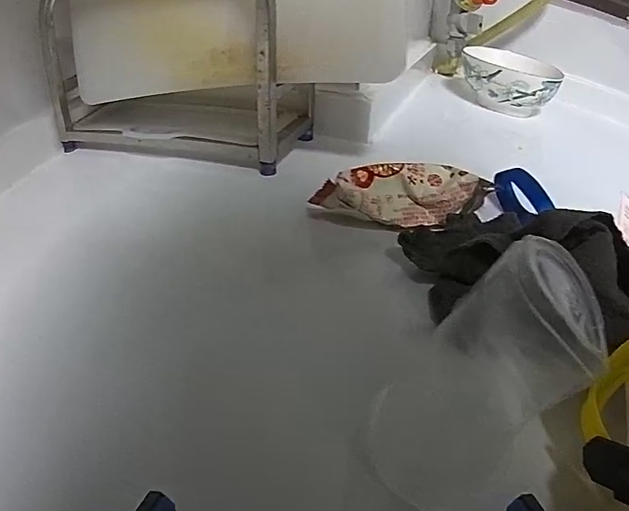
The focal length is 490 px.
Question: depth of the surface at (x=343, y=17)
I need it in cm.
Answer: Approximately 28.6 cm.

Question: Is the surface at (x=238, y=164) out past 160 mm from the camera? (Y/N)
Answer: Y.

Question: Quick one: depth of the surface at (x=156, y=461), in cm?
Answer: Approximately 17.0 cm.

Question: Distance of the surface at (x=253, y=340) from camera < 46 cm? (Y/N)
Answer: Y.

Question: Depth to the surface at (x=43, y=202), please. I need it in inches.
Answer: Approximately 13.2 in.

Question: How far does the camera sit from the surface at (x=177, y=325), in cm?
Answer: Approximately 23.1 cm.

